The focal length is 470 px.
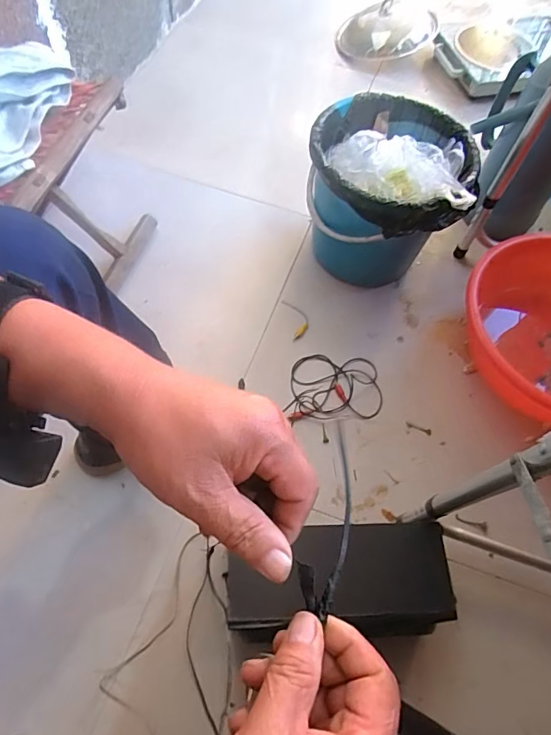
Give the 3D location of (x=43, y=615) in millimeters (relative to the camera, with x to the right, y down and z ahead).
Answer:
(-324, 346, 650)

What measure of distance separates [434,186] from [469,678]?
71.5cm

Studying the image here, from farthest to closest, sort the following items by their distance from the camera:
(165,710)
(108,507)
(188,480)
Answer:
(108,507), (165,710), (188,480)

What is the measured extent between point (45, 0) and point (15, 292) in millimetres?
988

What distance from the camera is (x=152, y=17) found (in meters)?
1.177

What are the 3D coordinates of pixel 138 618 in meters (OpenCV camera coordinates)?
(-0.191, 0.351, 0.651)

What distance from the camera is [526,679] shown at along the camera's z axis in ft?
2.023

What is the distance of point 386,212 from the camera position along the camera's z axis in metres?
0.710

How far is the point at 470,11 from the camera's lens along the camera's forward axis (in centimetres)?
137.6

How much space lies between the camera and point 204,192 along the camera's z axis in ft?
3.358

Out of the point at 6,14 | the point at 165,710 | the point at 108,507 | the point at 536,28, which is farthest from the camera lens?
the point at 536,28

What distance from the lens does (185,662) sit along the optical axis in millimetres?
615

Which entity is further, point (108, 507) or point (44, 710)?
point (108, 507)

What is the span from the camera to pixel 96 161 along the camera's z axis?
1011mm

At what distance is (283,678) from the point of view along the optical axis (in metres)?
0.218

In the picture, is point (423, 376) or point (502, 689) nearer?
point (502, 689)

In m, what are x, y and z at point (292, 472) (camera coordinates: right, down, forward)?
(0.009, 0.055, 0.244)

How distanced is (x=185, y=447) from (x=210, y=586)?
514mm

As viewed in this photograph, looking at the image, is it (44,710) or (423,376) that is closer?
(44,710)

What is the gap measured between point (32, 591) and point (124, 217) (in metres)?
0.774

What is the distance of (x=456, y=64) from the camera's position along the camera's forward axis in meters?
1.111

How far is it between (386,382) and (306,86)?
1.132 metres

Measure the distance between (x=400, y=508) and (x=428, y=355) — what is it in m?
0.290
